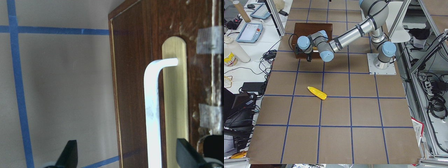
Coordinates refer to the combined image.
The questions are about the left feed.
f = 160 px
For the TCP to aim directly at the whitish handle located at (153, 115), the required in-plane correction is 24 millimeters right and 30 millimeters up.
